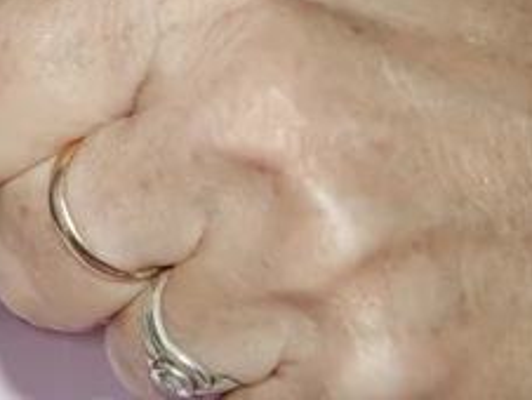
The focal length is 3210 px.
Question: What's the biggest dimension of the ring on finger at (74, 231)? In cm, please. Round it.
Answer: 2 centimetres

